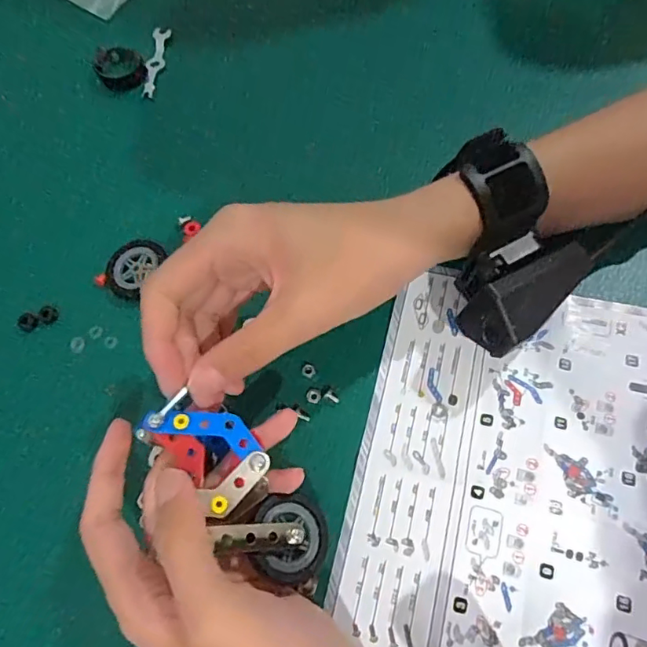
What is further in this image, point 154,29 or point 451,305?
point 154,29

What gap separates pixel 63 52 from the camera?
0.376 m

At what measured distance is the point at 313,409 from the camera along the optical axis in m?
0.264

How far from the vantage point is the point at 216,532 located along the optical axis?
0.203m

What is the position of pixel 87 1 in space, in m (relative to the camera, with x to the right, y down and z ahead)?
(-0.185, -0.253, 0.404)

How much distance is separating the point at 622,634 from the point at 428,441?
4.32 inches

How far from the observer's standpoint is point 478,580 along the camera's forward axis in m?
0.226

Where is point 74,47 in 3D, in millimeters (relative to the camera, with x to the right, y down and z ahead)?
(-183, -203, 378)

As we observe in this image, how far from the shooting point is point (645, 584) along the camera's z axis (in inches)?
8.76

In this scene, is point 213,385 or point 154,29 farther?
point 154,29

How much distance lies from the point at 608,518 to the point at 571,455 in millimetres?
30

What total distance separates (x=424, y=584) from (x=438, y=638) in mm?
21

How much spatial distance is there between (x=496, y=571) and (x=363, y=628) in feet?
0.208

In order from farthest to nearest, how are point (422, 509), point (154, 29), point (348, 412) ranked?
point (154, 29) > point (348, 412) > point (422, 509)

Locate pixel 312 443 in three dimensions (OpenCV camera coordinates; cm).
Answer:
(-0.5, 6.0, 25.8)

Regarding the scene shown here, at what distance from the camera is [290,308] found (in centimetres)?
21.0

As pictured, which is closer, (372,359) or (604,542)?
(604,542)

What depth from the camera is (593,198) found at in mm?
258

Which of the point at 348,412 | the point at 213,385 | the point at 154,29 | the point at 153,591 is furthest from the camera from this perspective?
the point at 154,29

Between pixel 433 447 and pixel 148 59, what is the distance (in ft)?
1.111

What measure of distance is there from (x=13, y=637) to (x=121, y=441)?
0.485 feet

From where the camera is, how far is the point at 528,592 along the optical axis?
0.735 feet

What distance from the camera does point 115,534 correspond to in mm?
198
